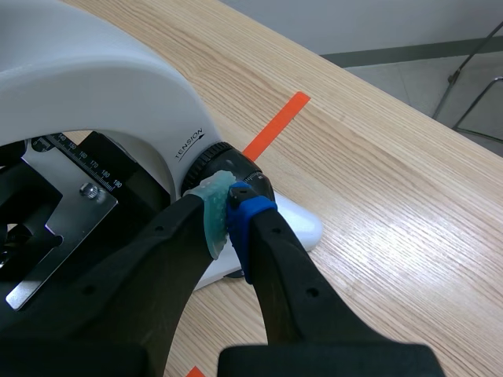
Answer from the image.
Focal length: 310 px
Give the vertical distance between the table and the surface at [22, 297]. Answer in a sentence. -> Its height is 7.5 inches.
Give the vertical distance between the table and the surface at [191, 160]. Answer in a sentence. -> It's 6.0 inches up.
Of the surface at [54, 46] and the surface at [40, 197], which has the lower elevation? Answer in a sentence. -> The surface at [40, 197] is lower.
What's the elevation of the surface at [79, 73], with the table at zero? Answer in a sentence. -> Its height is 10.1 inches.
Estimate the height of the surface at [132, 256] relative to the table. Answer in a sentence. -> It's 10.6 inches up.
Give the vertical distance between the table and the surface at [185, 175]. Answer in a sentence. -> Its height is 5.7 inches.
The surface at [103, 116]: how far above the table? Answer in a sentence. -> It's 9.2 inches up.
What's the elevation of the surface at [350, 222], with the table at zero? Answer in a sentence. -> Its height is 0.0 inches.
